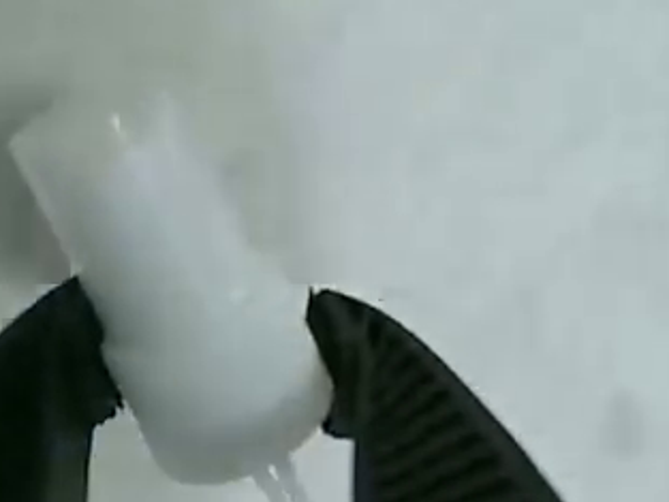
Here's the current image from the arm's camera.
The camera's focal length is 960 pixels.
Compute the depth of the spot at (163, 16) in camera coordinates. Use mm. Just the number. 133
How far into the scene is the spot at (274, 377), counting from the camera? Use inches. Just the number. 4.9
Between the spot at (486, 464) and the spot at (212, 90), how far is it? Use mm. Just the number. 66
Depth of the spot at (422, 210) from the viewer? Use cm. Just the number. 14.8
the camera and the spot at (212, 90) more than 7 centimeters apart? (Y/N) Y
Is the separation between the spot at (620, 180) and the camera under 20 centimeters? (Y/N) Y
